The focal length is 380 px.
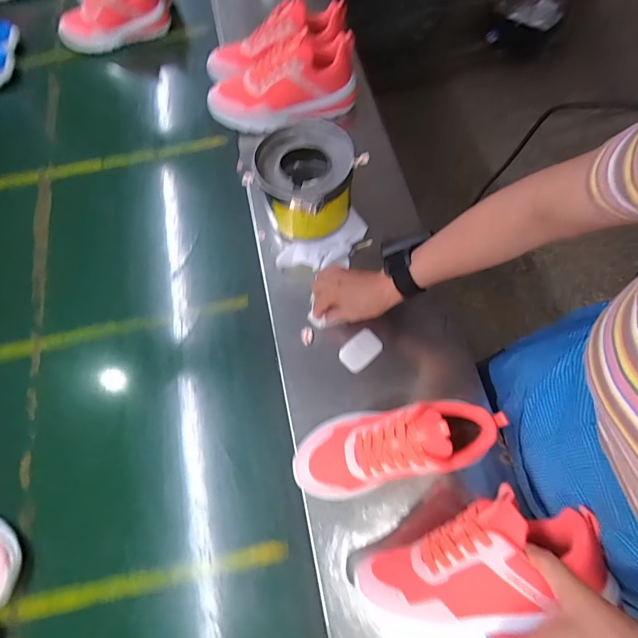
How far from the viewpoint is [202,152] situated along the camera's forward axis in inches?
28.32

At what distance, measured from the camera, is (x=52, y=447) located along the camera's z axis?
0.539 meters

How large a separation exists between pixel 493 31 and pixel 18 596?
85.31 inches

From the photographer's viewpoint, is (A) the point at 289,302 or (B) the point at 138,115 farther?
(B) the point at 138,115

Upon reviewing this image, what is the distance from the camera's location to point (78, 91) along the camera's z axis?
0.792 meters

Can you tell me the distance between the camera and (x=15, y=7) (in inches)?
36.56

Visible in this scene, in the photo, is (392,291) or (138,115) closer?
(392,291)

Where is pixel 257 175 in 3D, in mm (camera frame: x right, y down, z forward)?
(-85, -198, 522)

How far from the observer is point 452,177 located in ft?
5.388

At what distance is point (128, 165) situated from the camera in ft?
2.350

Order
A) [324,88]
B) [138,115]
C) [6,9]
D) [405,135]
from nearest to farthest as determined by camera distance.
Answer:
[324,88], [138,115], [6,9], [405,135]

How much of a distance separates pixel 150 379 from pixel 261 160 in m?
0.366

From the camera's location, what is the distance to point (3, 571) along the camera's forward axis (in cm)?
45.6

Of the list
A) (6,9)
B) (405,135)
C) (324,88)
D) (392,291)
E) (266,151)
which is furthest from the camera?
(405,135)

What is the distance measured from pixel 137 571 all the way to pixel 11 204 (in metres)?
0.825

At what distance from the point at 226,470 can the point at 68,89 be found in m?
0.836

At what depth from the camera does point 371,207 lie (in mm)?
829

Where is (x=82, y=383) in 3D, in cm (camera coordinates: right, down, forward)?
(-35.5, 9.6, 56.9)

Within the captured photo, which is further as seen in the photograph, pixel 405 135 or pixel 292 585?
pixel 405 135

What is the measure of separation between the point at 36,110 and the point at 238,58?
0.486 metres

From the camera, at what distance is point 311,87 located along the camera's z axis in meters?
0.652

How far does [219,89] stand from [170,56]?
1.158ft

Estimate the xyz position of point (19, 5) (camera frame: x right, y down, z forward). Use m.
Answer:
(-0.740, -0.774, 0.930)
